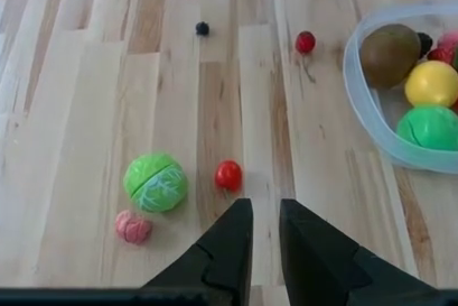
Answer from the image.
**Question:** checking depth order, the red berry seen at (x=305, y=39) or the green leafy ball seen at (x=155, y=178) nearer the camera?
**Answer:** green leafy ball

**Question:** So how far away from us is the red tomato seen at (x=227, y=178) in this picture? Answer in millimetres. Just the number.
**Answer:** 300

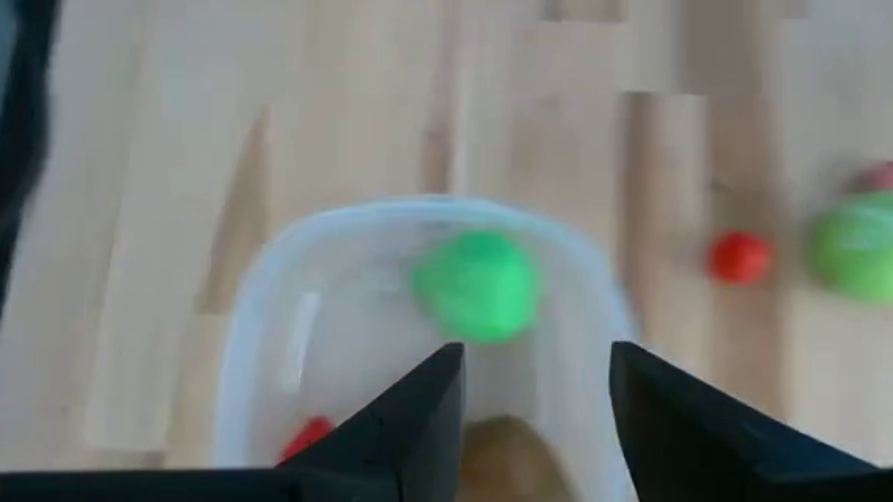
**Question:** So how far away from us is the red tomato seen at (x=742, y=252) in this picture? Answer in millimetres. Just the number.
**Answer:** 245

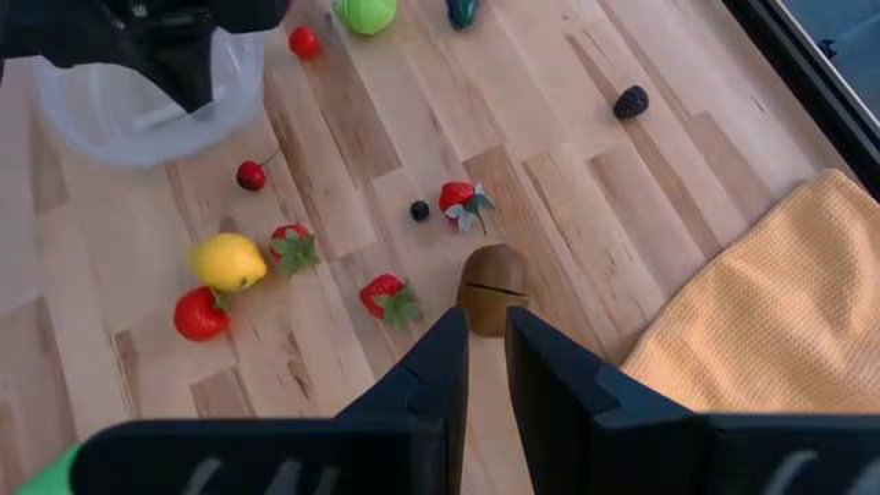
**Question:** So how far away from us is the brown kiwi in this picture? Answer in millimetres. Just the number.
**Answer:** 297

